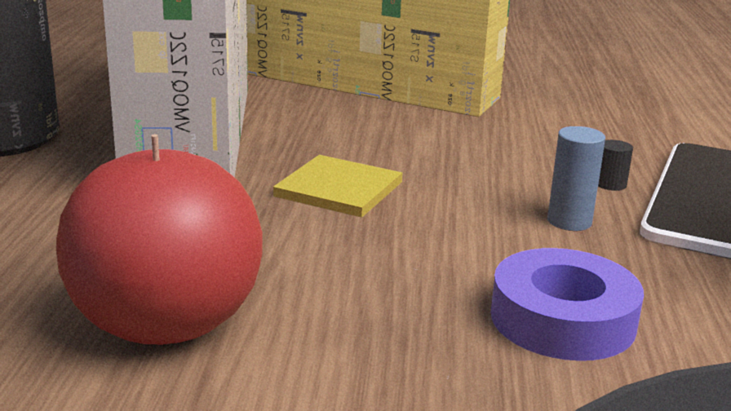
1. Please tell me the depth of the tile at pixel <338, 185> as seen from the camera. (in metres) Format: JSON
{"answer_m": 0.525}
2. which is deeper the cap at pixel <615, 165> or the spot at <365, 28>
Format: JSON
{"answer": "spot at <365, 28>"}
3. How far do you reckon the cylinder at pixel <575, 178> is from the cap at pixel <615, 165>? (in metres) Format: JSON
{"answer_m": 0.067}
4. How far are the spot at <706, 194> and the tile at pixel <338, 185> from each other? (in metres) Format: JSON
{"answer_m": 0.205}
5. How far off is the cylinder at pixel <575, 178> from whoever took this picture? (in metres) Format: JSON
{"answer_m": 0.484}
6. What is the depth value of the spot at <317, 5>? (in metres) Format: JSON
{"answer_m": 0.675}
